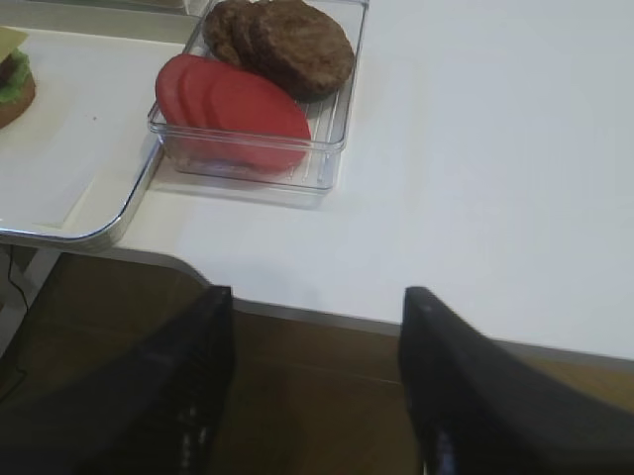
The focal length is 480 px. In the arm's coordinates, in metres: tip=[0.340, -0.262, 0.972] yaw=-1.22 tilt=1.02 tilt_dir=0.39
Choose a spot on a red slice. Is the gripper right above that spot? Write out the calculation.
Red slice: pixel (165, 88)
Spot straight below the gripper: (338, 456)
Gap right in the image ~ -0.111 m
Gap up in the image ~ 0.221 m
Image right, in the arm's axes = (cos(yaw), sin(yaw)) = (cos(-1.22), sin(-1.22)) = (0.344, -0.939)
Image up, in the arm's axes = (-sin(yaw), cos(yaw)) = (0.939, 0.344)
Move = gap right * image right + gap up * image up = -0.111 * (0.344, -0.939) + 0.221 * (0.939, 0.344) = (0.169, 0.180) m
Target = tip + move = (0.340, -0.262) + (0.169, 0.180) = (0.509, -0.082) m
Distance to move = sqrt(0.169**2 + 0.180**2) = 0.247 m
Lined up (within 0.02 m)? 0.247 >= 0.02, so no
